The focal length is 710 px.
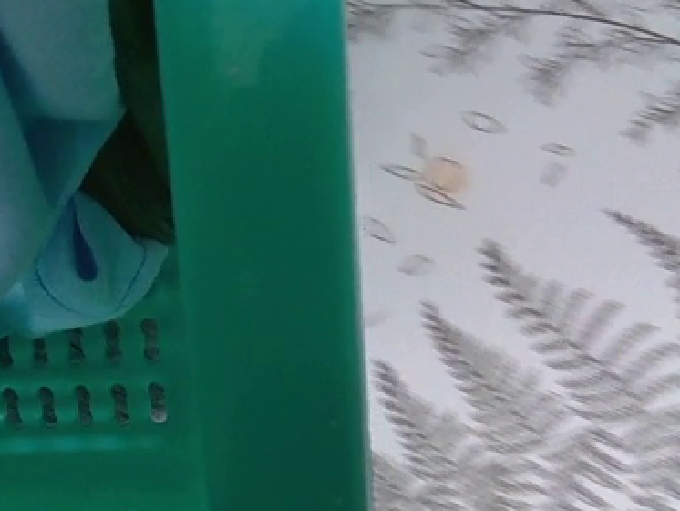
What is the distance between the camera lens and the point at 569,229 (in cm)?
16.8

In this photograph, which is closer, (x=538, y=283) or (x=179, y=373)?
(x=179, y=373)

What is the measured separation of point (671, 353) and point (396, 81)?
91 mm

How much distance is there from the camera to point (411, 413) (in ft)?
0.57

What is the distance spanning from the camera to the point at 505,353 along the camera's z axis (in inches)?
6.75

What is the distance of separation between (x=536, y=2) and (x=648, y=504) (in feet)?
0.40

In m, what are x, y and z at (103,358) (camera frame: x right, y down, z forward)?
(-0.051, 0.022, 0.149)

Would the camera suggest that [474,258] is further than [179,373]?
Yes

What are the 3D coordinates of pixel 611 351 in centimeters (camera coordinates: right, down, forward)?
(6.4, 2.3, 17.1)

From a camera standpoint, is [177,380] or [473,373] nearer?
[177,380]

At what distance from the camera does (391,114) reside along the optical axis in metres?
0.17

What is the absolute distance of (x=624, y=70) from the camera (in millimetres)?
164

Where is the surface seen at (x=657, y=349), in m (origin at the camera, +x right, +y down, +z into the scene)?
(0.075, 0.022, 0.171)

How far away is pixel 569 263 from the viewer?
0.17 m

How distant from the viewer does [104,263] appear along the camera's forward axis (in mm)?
124

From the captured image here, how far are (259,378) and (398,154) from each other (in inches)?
4.71

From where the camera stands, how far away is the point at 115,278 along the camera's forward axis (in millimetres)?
127

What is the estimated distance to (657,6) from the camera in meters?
0.16

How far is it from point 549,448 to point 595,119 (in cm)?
7.8

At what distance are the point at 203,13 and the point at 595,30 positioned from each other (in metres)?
0.14
